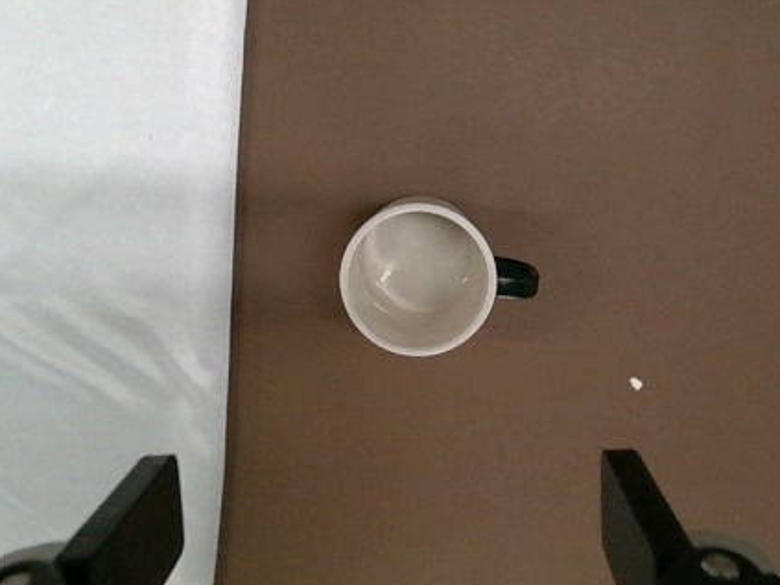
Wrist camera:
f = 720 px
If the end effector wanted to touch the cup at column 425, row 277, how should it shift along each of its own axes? Move 0.4 cm to the right, 3.5 cm down and 35.1 cm forward.
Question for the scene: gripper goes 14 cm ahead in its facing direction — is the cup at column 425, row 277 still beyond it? yes
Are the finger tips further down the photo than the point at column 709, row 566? No.
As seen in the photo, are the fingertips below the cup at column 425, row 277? Yes.
